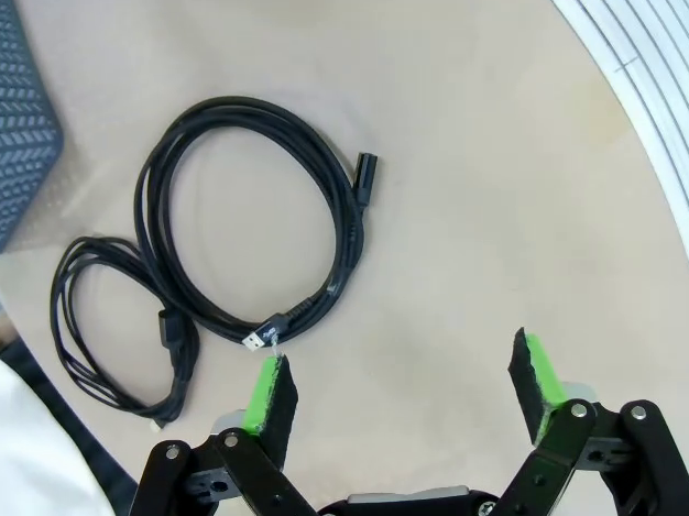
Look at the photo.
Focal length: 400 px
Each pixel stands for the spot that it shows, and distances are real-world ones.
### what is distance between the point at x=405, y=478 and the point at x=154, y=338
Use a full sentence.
Measured point to point, the point at x=405, y=478 and the point at x=154, y=338 are 247 millimeters apart.

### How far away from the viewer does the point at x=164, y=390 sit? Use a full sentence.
Along the camera's viewing axis, the point at x=164, y=390 is 326 millimeters out.

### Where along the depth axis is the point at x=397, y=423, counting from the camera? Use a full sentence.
In this image, the depth of the point at x=397, y=423 is roughly 292 millimeters.

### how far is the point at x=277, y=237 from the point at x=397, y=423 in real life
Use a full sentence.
The vector from the point at x=397, y=423 to the point at x=277, y=237 has a length of 169 millimeters.

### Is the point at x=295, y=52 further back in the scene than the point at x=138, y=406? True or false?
False.

